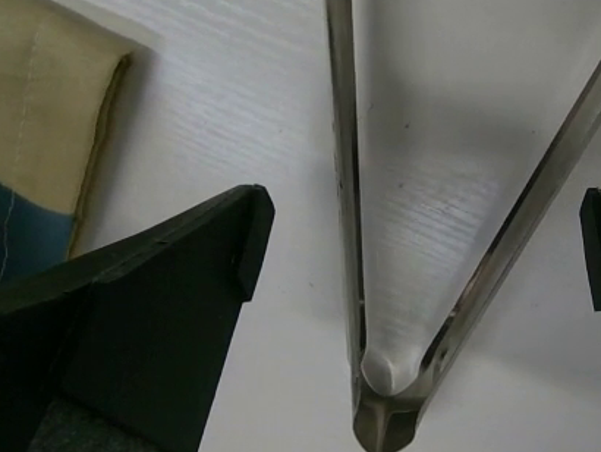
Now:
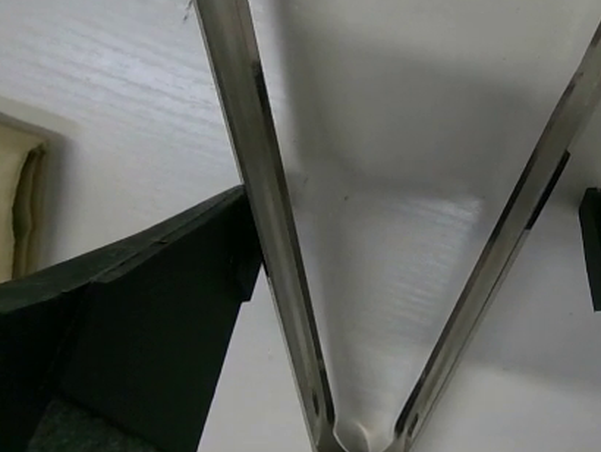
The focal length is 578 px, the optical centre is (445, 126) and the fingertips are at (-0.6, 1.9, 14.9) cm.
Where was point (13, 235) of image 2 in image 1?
[94, 137]
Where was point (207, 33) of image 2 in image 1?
out of view
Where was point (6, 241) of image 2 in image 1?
[88, 140]
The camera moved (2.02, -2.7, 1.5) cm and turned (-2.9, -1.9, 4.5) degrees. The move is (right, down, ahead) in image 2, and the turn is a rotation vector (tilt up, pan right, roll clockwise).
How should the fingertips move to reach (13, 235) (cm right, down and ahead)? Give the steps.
In image 1: (94, 137)
Lens distortion: small
With the camera's turn undone = (94, 137) rotated by (2.9, 1.9, -4.5) degrees = (121, 134)
Shift in x = 121 - 13 = 108 px
Pixels from centre = 121 - 445 = -324 px
Depth = (focal length * move right - pixels from centre * move ahead) / shift = (578 * 2.02 - (-324) * 1.5) / 108 = (1167.56 - (-486)) / 108 = 1653.56 / 108 = 15.3 cm
Right of the camera ≈ -11.6 cm
Down from the camera ≈ 3.0 cm
From the fingertips = (right, down, depth) - fingertips = (-11.6, 3.0, 15.3) - (-0.6, 1.9, 14.9) = (-11.0, 1.1, 0.4) cm
Between the fingers? no
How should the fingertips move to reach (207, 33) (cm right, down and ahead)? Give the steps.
In image 1: out of view, so can't triangulate
Estimated depth ≈ 13.5 cm
Right of the camera = (x - centre x) * depth / focal length = (207 - 445) * 13.5 / 578 = -5.6 cm
Down from the camera = (y - centre y) * depth / focal length = (33 - 126) * 13.5 / 578 = -2.2 cm
From the fingertips = (right, down, depth) - fingertips = (-5.6, -2.2, 13.5) - (-0.6, 1.9, 14.9) = (-5.0, -4.1, -1.4) cm
Between the fingers? no
